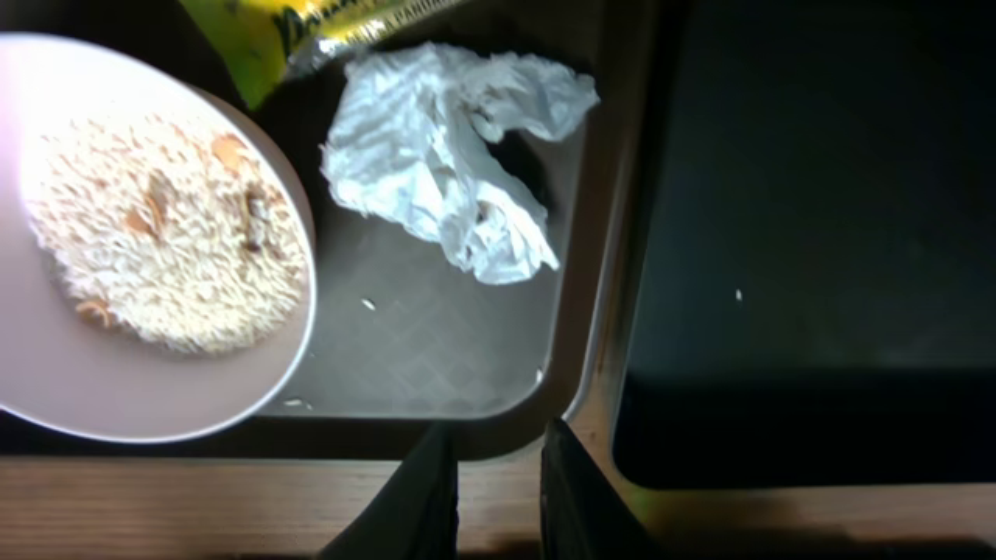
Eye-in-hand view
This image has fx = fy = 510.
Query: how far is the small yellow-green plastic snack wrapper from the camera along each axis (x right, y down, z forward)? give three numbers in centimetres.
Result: [-6.9, -7.5, 15.3]
